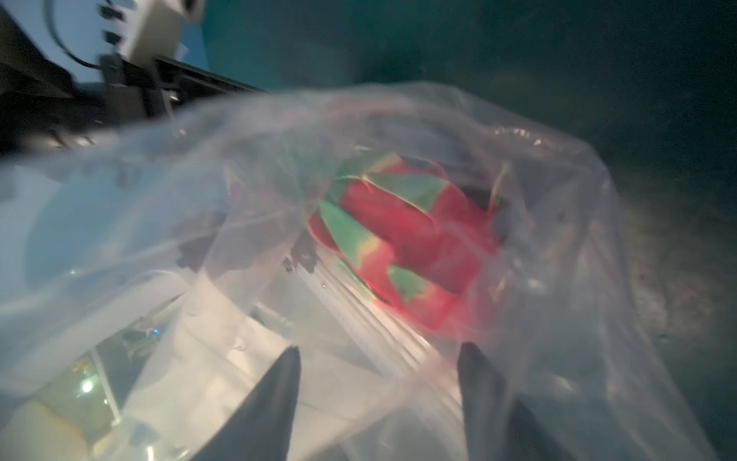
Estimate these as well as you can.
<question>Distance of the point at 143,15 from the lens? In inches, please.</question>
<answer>roughly 5.9 inches</answer>
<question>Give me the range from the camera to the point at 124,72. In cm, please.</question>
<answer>roughly 15.4 centimetres</answer>
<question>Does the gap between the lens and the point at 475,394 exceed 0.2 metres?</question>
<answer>no</answer>
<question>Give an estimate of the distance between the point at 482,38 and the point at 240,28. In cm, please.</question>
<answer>roughly 35.3 centimetres</answer>
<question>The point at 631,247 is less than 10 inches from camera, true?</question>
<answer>yes</answer>
